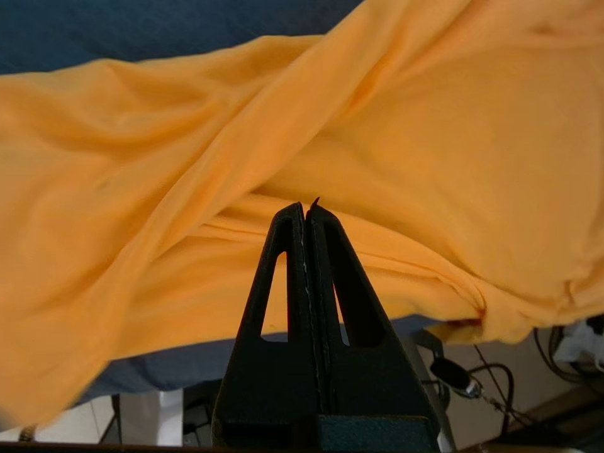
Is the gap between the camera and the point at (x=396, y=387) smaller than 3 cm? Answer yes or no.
No
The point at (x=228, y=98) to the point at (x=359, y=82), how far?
Best guess: 7.0 cm.
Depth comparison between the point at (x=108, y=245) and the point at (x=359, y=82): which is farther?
The more distant is the point at (x=359, y=82).
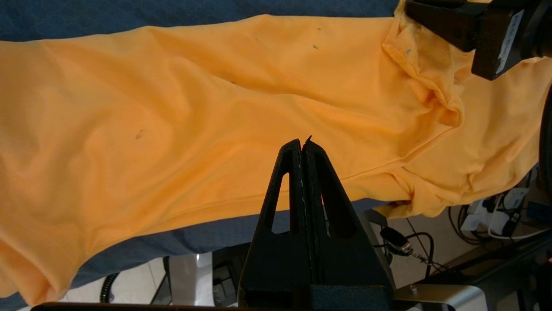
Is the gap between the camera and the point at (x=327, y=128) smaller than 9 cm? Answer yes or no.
No
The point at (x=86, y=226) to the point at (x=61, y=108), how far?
Best guess: 7.4 cm.
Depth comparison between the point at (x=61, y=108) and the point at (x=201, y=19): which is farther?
The more distant is the point at (x=201, y=19).
